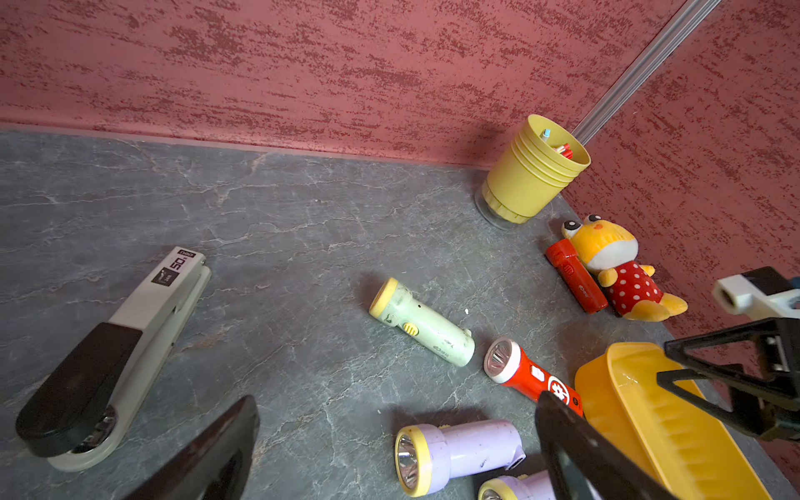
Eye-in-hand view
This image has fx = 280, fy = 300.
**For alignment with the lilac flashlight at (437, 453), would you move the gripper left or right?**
right

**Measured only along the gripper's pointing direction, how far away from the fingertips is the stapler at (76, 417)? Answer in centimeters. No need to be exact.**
4 centimeters

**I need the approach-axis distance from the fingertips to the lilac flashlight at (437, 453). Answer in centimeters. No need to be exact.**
7 centimeters

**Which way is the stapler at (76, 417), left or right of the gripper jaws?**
left

